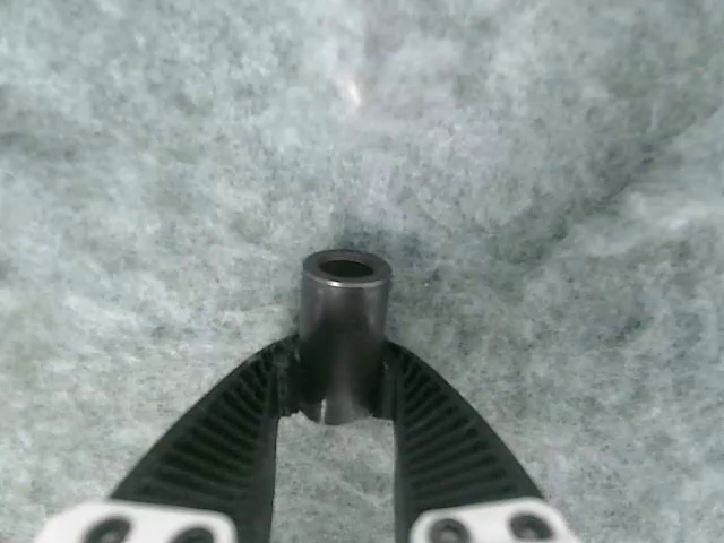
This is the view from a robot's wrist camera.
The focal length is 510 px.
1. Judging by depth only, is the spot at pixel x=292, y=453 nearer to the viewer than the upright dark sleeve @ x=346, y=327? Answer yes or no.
no
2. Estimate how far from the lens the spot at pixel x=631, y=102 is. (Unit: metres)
That's 0.111 metres.
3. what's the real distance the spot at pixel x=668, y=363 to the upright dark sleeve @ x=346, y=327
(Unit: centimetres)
roughly 8.5 centimetres
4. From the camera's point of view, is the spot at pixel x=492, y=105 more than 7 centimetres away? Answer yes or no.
yes
